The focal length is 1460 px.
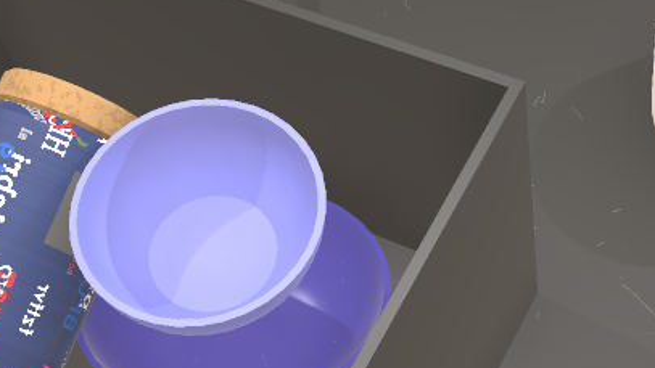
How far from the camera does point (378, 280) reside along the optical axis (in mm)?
642

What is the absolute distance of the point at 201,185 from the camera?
1.990ft

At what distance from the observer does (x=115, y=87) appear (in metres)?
0.728

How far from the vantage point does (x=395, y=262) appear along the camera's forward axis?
71.0cm

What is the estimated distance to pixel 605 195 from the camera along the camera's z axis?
717 millimetres

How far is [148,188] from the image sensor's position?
60.1 centimetres

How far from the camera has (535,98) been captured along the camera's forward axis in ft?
2.467

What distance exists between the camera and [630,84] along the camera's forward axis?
0.748 m

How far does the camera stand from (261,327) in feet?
2.204

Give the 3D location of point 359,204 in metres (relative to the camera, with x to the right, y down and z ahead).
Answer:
(0.015, 0.010, 0.700)

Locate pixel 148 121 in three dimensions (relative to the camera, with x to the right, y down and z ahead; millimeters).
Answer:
(-72, -25, 586)

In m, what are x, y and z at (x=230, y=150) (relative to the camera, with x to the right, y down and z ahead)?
(-0.040, -0.014, 0.600)
